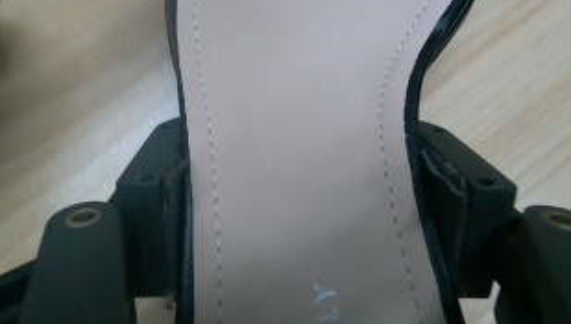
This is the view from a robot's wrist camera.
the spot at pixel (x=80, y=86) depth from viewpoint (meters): 0.129
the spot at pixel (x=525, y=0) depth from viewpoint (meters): 0.152
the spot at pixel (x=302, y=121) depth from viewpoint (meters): 0.089
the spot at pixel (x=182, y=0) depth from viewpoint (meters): 0.095
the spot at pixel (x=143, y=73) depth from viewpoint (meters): 0.132
